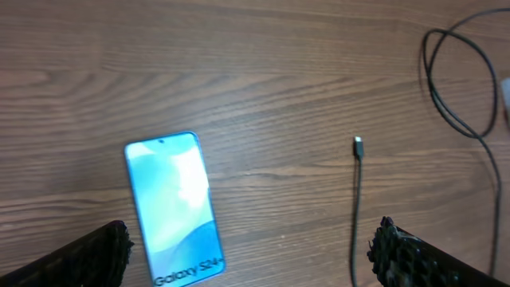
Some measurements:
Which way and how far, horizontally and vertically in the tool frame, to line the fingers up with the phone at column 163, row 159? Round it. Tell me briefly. Move 10 cm left and 6 cm down.
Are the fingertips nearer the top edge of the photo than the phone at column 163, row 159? No.
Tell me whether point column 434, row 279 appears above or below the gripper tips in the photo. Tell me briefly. Point column 434, row 279 appears below the gripper tips in the photo.
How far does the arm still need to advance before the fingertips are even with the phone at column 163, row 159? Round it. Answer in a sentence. The fingertips would draw level with the phone at column 163, row 159 after a forward move of 17 cm.
